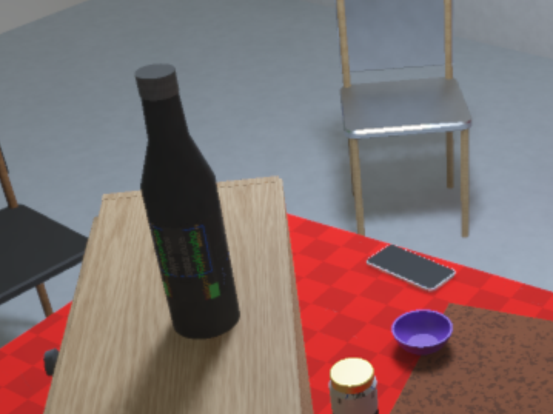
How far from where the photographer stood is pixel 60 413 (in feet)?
2.42

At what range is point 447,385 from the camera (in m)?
1.33

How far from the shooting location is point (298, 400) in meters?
0.71

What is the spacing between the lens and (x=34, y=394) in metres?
1.44

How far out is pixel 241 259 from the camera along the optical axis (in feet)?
2.97
